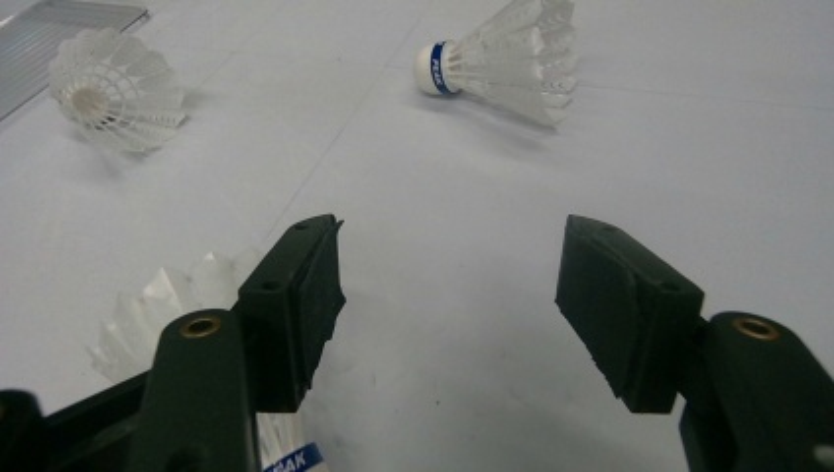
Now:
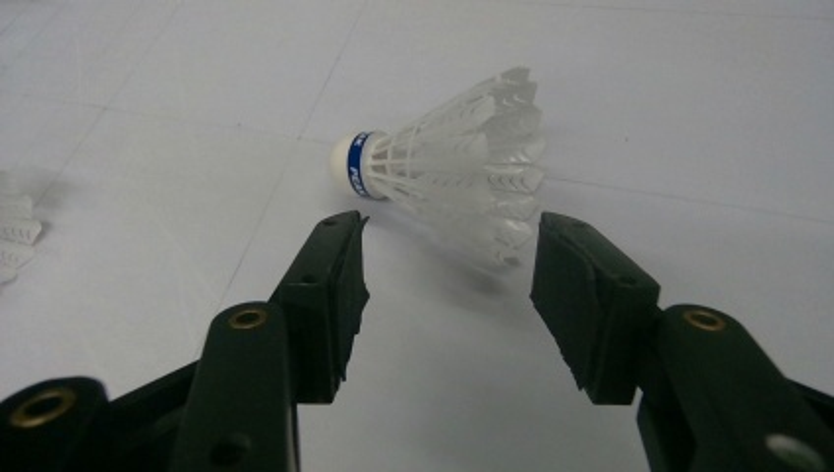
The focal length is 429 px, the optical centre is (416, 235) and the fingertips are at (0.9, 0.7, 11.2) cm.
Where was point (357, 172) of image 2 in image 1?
[438, 67]
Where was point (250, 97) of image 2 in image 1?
[349, 43]
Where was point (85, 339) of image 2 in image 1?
[215, 180]
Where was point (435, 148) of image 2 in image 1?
[495, 46]
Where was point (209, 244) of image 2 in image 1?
[313, 126]
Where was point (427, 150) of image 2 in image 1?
[489, 48]
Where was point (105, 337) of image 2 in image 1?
[229, 180]
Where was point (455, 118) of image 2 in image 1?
[509, 21]
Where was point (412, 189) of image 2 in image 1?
[479, 80]
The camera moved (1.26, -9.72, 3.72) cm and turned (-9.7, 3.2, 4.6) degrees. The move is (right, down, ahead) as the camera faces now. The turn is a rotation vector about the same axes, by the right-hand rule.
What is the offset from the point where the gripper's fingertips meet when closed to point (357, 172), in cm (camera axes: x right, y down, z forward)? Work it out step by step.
Match in image 1: (438, 67)
Lens distortion: small
With the camera's turn undone = (438, 67) rotated by (9.7, -3.2, -4.6) degrees = (397, -24)
Shift in y = -24 − 172 = -196 px
Pixels from centre = -24 − 235 = -259 px
Depth = (focal length × move down − pixels from centre × move ahead) / shift = (429 × (-9.72) − (-259) × 3.72) / (-196) = (-4169.88 − (-963.48)) / (-196) = -3206.4 / (-196) = 16.4 cm
Right of the camera = (x − centre x) × depth / focal length = (357 − 416) × 16.4 / 429 = -2.3 cm
Down from the camera = (y − centre y) × depth / focal length = (172 − 235) × 16.4 / 429 = -2.4 cm
From the fingertips = (right, down, depth) − fingertips = (-2.3, -2.4, 16.4) − (0.9, 0.7, 11.2) = (-3.2, -3.1, 5.2) cm
Between the fingers? no
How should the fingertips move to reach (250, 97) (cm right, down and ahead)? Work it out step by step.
Match in image 1: (349, 43)
Lens distortion: small
With the camera's turn undone = (349, 43) rotated by (9.7, -3.2, -4.6) degrees = (296, -47)
Shift in y = -47 − 97 = -144 px
Pixels from centre = -47 − 235 = -282 px
Depth = (focal length × move down − pixels from centre × move ahead) / shift = (429 × (-9.72) − (-282) × 3.72) / (-144) = (-4169.88 − (-1049.04)) / (-144) = -3120.84 / (-144) = 21.7 cm
Right of the camera = (x − centre x) × depth / focal length = (250 − 416) × 21.7 / 429 = -8.4 cm
Down from the camera = (y − centre y) × depth / focal length = (97 − 235) × 21.7 / 429 = -7.0 cm
From the fingertips = (right, down, depth) − fingertips = (-8.4, -7.0, 21.7) − (0.9, 0.7, 11.2) = (-9.3, -7.7, 10.5) cm
Between the fingers? no
